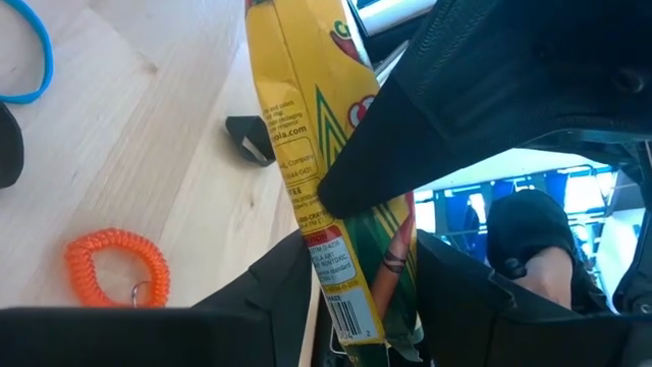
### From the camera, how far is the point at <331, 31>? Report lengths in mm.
Depth: 85 mm.

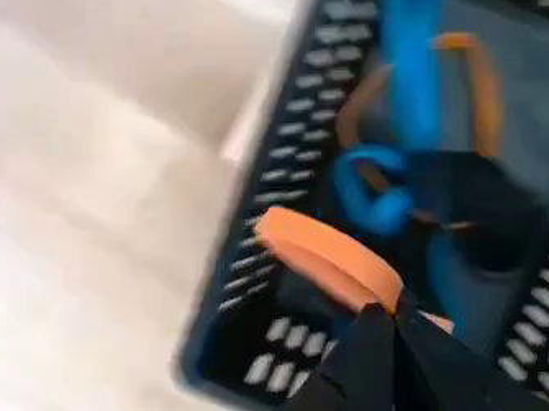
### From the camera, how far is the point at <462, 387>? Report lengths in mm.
Depth: 67 mm.

